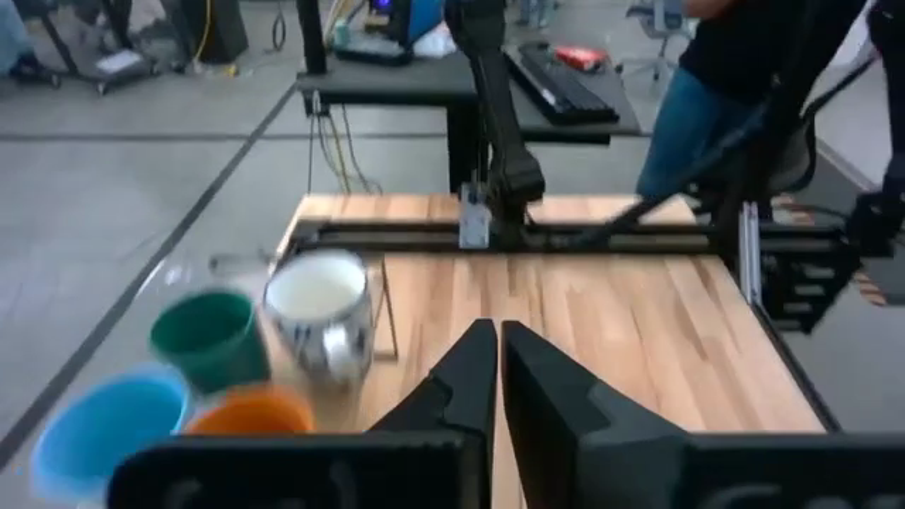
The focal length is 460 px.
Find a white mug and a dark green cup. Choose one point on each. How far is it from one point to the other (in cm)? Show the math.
White mug: at (316, 290), depth: about 50.0 cm
Dark green cup: at (205, 332), depth: about 46.9 cm
Offset across the image: about 11.3 cm
Depth offset = 50.0 - 46.9 = 3.1 cm
Distance = sqrt(offset across the image^2 + depth offset^2) = sqrt(11.3^2 + 3.1^2) = 11.7 cm
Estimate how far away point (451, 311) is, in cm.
68.9
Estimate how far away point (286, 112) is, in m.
3.18
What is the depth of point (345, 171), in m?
2.35
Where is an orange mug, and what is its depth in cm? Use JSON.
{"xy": [259, 409], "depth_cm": 33.3}
